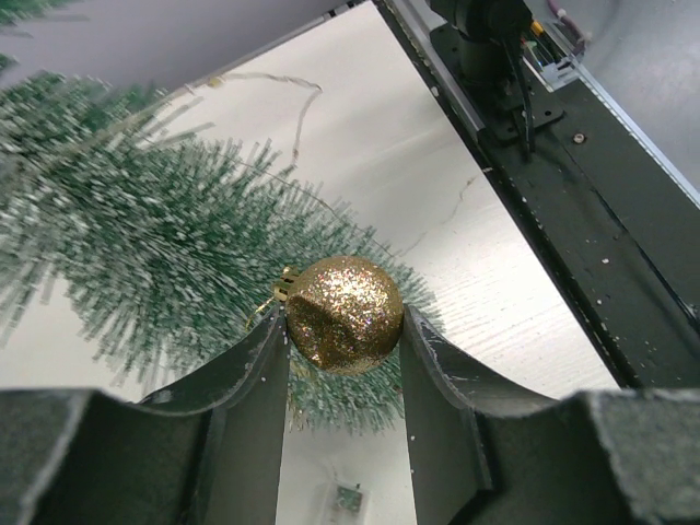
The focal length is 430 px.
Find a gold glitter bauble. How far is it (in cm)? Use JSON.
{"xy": [343, 303], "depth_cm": 12.8}
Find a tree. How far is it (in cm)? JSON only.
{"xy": [168, 237], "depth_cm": 15.5}
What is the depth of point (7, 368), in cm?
51.9
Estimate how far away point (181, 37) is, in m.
0.64
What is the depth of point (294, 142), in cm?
52.9
